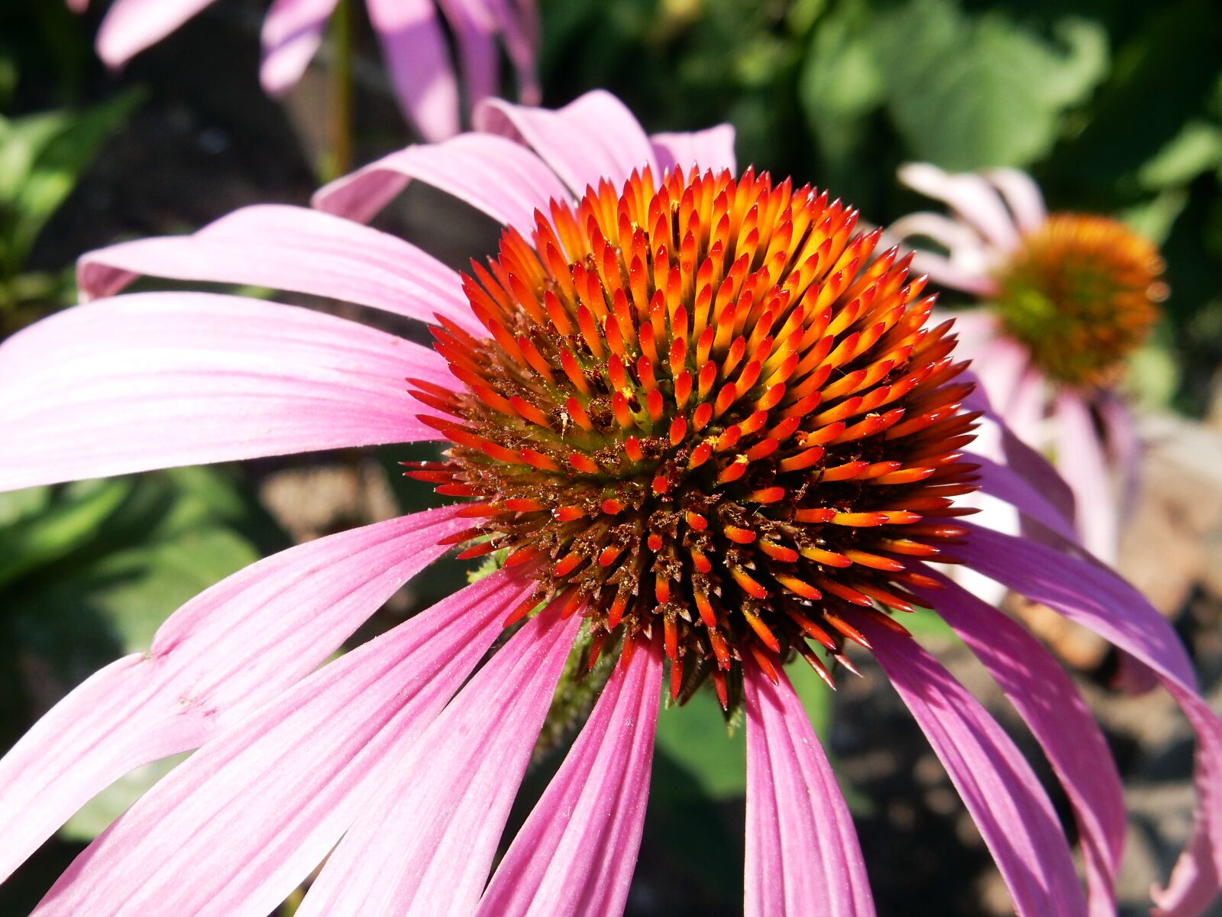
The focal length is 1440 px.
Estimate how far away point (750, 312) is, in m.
0.11
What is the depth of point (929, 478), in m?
0.11
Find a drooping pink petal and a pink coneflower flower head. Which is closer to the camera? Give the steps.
Drooping pink petal: at (290, 263), depth ≈ 10.9 cm
Pink coneflower flower head: at (1045, 322), depth ≈ 20.9 cm
Comparison: 10.9 < 20.9
Answer: drooping pink petal
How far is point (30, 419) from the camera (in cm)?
9.7
